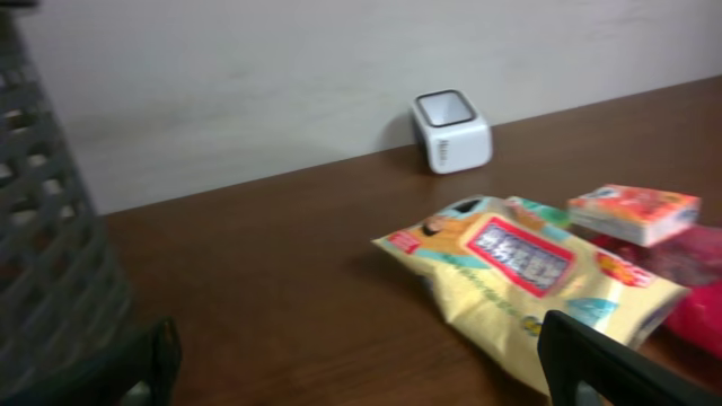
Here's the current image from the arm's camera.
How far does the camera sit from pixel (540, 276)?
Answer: 10.9 in
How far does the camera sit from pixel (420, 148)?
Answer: 22.9 in
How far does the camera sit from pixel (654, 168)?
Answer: 18.1 in
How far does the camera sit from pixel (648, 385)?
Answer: 2.5 in
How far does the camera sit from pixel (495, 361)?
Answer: 10.6 in
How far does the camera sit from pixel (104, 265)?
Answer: 11.7 in
